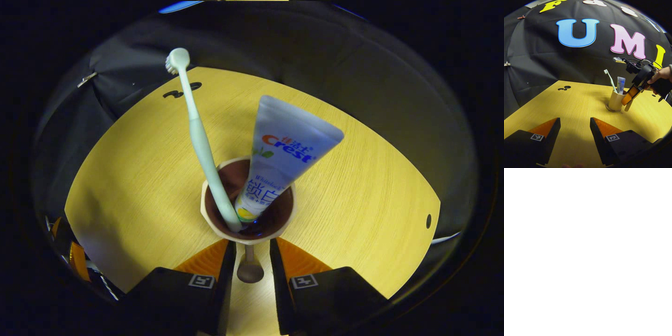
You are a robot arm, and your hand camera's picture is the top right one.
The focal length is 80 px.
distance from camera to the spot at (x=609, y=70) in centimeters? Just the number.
60.3
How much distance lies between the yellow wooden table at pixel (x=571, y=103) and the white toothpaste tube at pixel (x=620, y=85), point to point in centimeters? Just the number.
26.6
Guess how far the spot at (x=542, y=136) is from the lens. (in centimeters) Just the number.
5.8
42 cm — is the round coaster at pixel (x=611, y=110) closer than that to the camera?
yes
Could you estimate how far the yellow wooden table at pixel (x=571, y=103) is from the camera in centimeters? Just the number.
36.9
